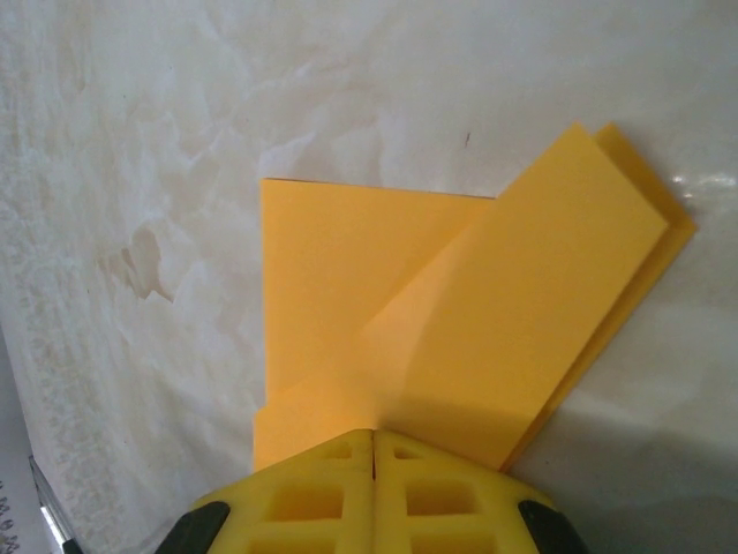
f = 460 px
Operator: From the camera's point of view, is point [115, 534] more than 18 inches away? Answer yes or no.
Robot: No
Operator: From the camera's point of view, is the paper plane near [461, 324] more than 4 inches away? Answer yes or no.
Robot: No
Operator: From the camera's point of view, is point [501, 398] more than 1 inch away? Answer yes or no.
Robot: Yes
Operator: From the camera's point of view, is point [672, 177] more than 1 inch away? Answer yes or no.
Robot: Yes
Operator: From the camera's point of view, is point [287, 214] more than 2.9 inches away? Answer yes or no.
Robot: Yes
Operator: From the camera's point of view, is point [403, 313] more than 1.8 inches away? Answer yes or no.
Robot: Yes
